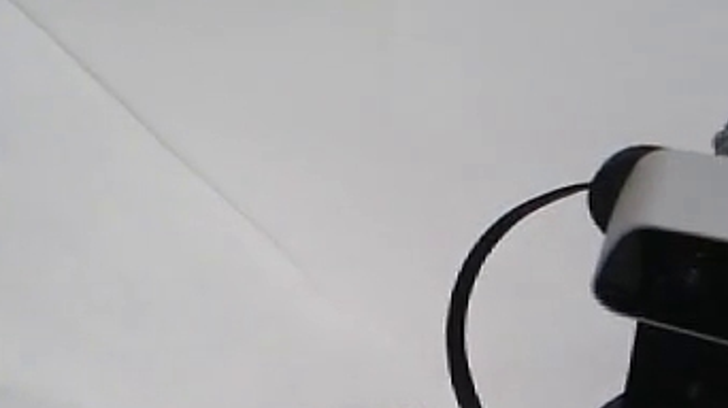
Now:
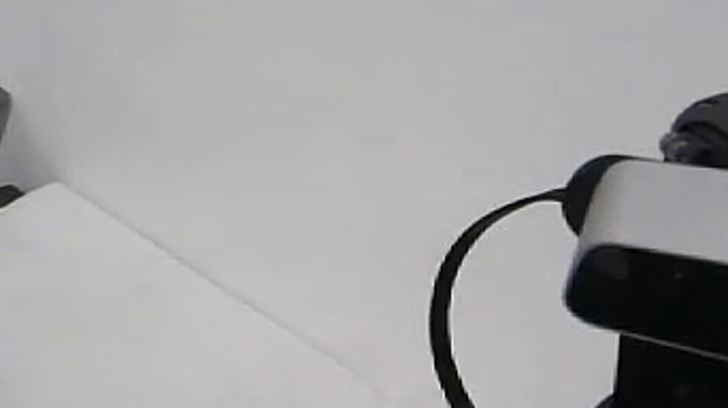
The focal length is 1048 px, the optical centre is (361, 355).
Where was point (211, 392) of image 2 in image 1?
[154, 251]
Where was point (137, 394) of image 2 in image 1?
[75, 236]
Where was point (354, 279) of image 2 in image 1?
[318, 160]
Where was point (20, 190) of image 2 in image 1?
out of view
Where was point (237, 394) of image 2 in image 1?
[180, 260]
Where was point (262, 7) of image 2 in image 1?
out of view
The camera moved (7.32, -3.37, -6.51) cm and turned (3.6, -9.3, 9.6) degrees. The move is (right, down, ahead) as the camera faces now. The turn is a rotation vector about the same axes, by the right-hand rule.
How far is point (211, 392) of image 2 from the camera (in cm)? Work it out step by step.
Same point in image 1: (154, 251)
Lens distortion: small
Without the rotation = (154, 251) rotated by (-3.6, 9.3, -9.6) degrees = (318, 339)
Disparity in x = 318 - 211 = 107 px
Pixels from centre = 318 - 361 = -43 px
Depth = (focal length * move right - pixels from centre * move ahead) / disparity = (1048 * 7.32 - (-43) * (-6.51)) / 107 = (7671.36 - 279.93) / 107 = 7391.43 / 107 = 69.1 cm
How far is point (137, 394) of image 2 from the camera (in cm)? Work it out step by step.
Same point in image 1: (75, 236)
Lens distortion: small
Without the rotation = (75, 236) rotated by (-3.6, 9.3, -9.6) degrees = (242, 338)
Disparity in x = 242 - 137 = 105 px
Pixels from centre = 242 - 361 = -119 px
Depth = (focal length * move right - pixels from centre * move ahead) / disparity = (1048 * 7.32 - (-119) * (-6.51)) / 105 = (7671.36 - 774.69) / 105 = 6896.67 / 105 = 65.7 cm
